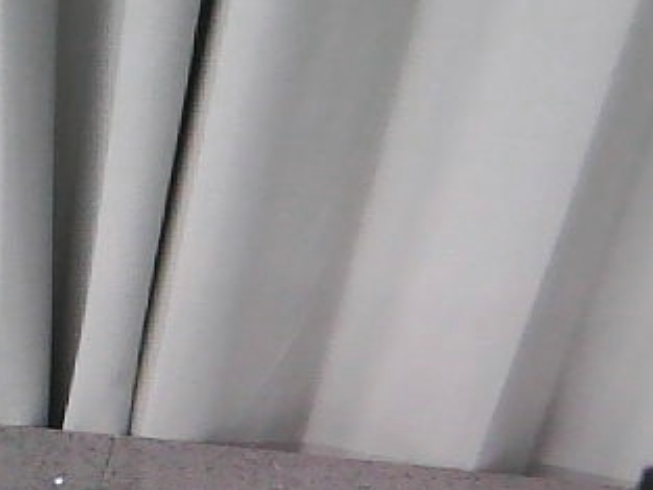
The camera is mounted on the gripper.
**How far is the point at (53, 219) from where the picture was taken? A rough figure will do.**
62 cm

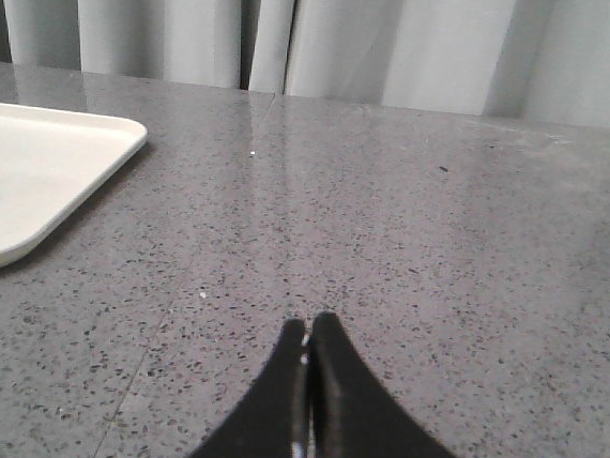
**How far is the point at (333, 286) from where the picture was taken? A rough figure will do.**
28 cm

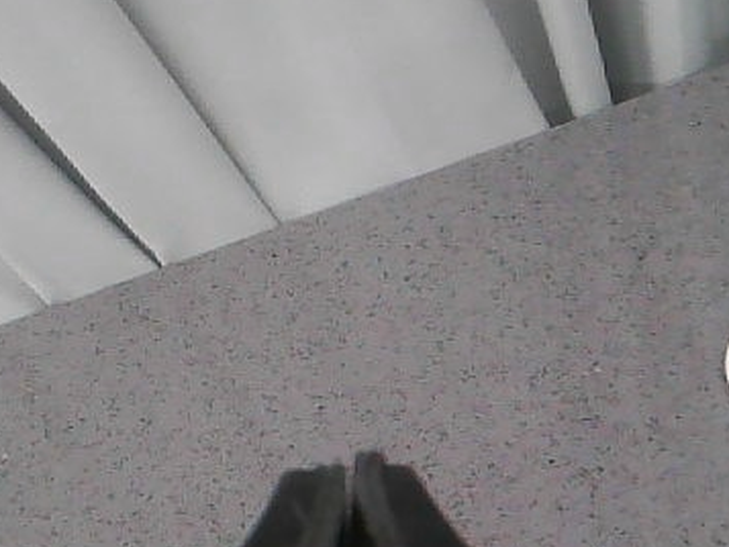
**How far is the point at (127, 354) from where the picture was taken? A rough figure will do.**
65 cm

